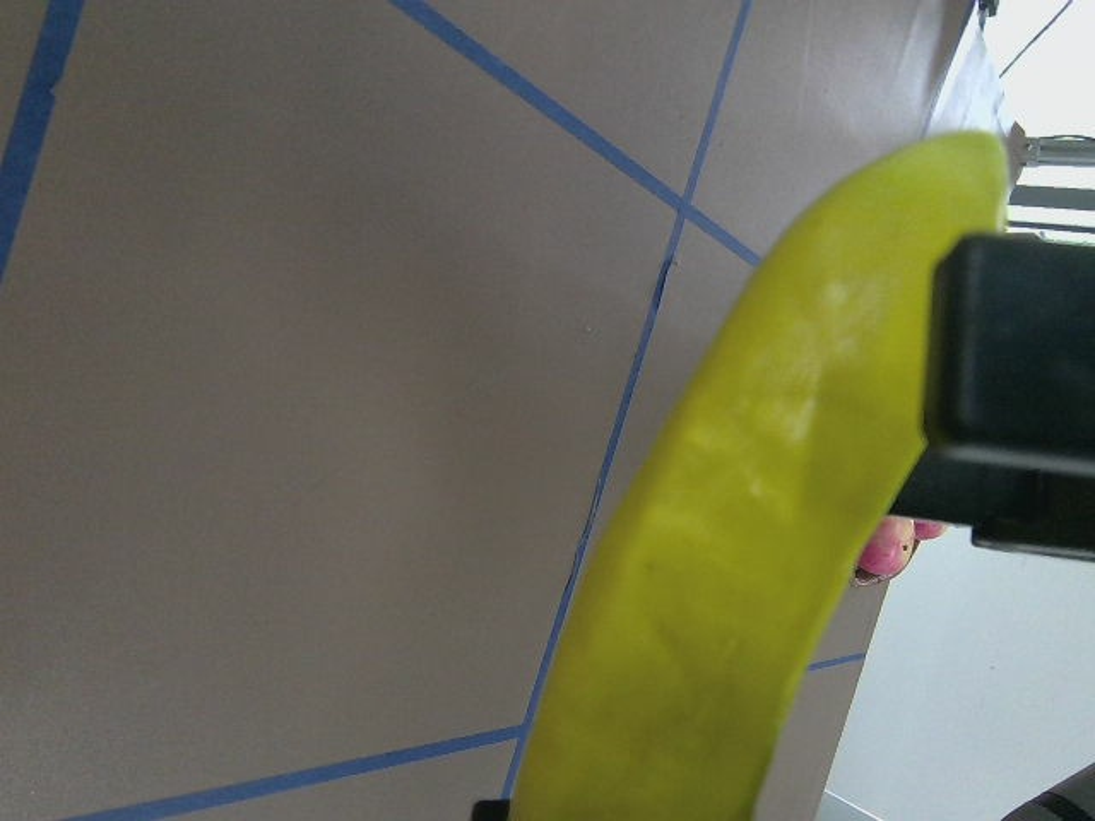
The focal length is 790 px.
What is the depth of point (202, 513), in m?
0.36
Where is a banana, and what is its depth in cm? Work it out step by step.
Location: (789, 445)
Edge pixels: (661, 435), (869, 532)
Size in the image = √((869 - 661)² + (532 - 435)²) = 230 px
True size ≈ 4.0 cm
Depth = focal length · true size / size in the image = 790 · 4.0 / 230 = 13.7 cm
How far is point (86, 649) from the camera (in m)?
0.33
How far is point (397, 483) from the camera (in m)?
0.44
